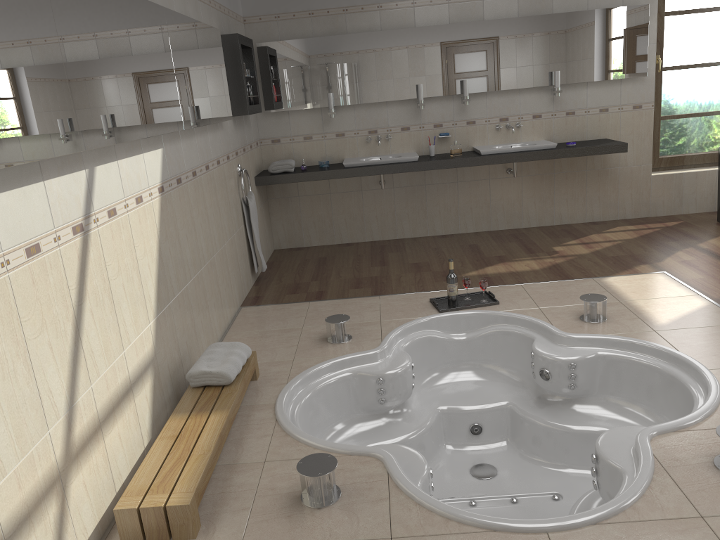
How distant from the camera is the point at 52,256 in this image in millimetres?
2007

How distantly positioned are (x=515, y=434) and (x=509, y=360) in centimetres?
47

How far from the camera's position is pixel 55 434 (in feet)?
6.36

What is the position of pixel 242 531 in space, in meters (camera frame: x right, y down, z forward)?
(-0.40, 0.90, 2.14)

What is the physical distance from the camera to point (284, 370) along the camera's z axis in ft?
11.1

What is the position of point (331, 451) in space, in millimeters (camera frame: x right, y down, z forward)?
(-117, 743, 2558)

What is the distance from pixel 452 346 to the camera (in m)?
3.91

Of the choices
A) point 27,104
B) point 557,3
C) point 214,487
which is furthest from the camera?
point 557,3

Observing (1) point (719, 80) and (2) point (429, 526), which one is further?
(1) point (719, 80)

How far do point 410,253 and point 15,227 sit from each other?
3.96 meters

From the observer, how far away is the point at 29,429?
1.80 metres

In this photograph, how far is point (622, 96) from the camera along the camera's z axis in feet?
18.6

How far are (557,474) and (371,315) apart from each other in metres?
1.46

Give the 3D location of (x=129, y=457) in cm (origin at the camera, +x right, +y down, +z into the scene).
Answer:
(-91, 74, 245)

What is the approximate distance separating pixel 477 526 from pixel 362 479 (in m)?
0.49

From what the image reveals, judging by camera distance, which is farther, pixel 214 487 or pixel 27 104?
pixel 214 487

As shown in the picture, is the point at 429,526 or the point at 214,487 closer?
the point at 429,526

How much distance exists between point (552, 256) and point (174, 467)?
142 inches

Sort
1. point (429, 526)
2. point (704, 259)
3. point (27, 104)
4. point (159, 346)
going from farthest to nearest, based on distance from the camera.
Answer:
point (704, 259) → point (159, 346) → point (429, 526) → point (27, 104)

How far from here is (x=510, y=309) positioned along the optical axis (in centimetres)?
395

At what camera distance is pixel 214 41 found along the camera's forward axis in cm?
407

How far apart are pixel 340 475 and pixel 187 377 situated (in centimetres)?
95

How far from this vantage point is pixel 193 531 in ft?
6.93
